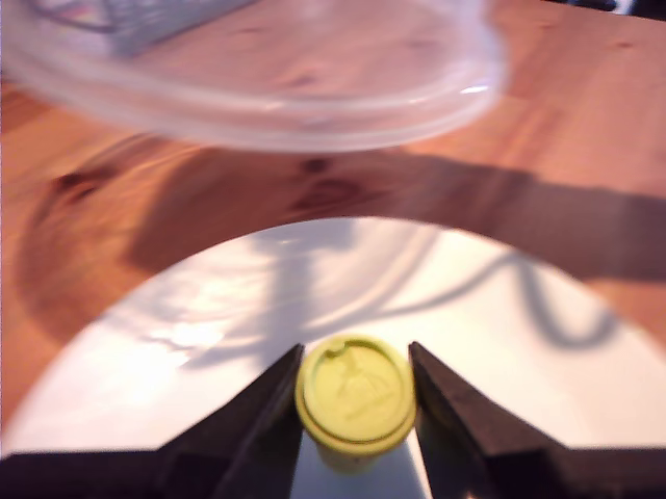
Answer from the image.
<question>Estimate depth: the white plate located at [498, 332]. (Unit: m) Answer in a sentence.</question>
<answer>The camera sees the white plate located at [498, 332] at a depth of 0.170 m.</answer>
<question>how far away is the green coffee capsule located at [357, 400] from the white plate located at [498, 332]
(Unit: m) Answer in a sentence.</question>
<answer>The real-world distance between the white plate located at [498, 332] and the green coffee capsule located at [357, 400] is approximately 0.081 m.</answer>
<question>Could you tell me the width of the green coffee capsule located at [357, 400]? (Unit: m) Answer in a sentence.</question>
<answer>The breadth of the green coffee capsule located at [357, 400] is about 0.028 m.</answer>
